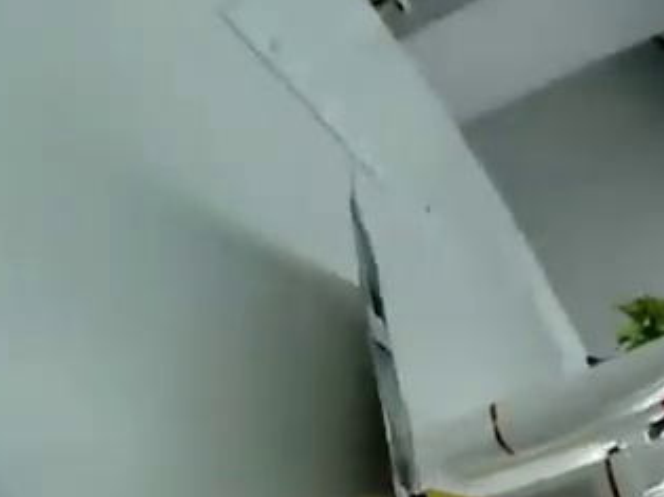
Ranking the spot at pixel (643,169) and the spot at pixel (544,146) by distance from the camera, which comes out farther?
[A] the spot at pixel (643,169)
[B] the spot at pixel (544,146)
B

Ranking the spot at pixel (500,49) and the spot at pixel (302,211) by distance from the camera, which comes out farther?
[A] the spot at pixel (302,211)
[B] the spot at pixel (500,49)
B

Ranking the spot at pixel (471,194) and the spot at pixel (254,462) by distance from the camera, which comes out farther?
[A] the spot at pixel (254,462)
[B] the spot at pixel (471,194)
B

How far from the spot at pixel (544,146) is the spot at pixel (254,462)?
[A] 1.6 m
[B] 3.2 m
B

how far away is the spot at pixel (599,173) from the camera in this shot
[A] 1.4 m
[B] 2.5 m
B

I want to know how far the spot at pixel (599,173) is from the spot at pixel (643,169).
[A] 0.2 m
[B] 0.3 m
B

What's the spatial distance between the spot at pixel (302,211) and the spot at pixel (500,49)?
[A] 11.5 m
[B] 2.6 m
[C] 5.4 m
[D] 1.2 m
B

